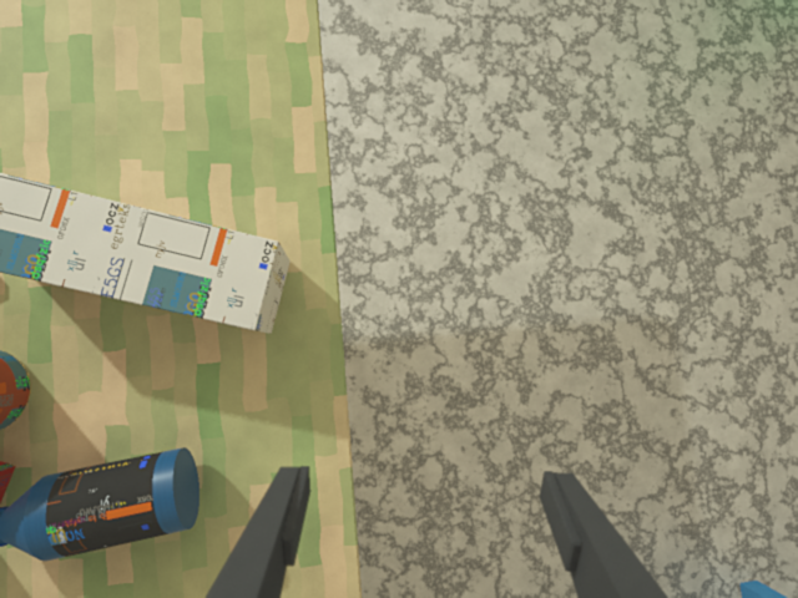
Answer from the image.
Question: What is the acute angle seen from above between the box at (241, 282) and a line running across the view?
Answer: approximately 13 degrees

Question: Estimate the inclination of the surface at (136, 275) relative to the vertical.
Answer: approximately 90 degrees

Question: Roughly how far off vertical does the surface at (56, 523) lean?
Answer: approximately 89 degrees

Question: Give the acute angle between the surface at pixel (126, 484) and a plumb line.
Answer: approximately 56 degrees

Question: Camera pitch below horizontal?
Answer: approximately 81 degrees

